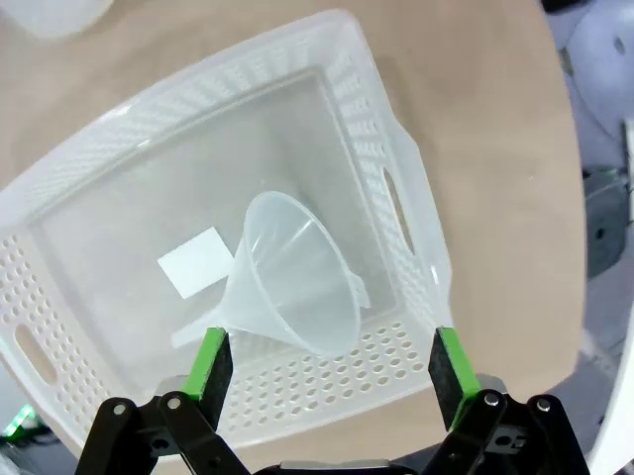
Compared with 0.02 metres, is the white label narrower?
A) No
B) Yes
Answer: A
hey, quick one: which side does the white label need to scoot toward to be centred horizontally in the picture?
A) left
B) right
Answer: B
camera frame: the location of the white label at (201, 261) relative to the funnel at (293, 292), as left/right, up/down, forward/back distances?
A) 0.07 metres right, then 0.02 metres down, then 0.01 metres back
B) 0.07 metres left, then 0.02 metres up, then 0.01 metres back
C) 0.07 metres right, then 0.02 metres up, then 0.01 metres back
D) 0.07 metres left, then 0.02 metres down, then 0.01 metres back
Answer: B
